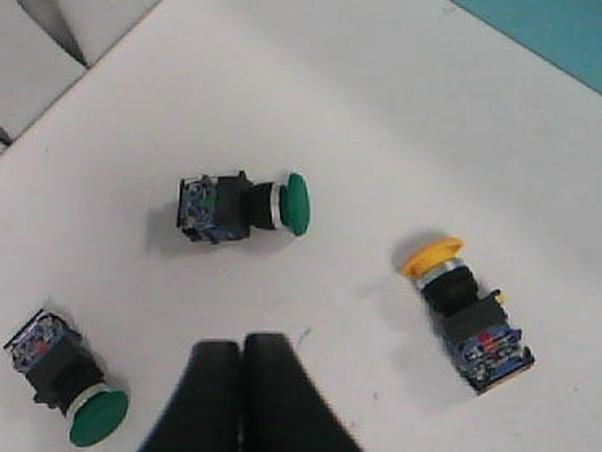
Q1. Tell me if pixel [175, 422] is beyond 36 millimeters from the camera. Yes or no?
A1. yes

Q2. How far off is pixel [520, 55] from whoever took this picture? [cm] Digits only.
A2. 50.6

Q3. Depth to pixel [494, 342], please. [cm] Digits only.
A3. 42.2

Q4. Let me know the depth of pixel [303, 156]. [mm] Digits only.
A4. 512

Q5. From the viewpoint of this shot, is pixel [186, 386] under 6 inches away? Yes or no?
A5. yes

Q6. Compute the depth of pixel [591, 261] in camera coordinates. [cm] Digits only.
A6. 45.7

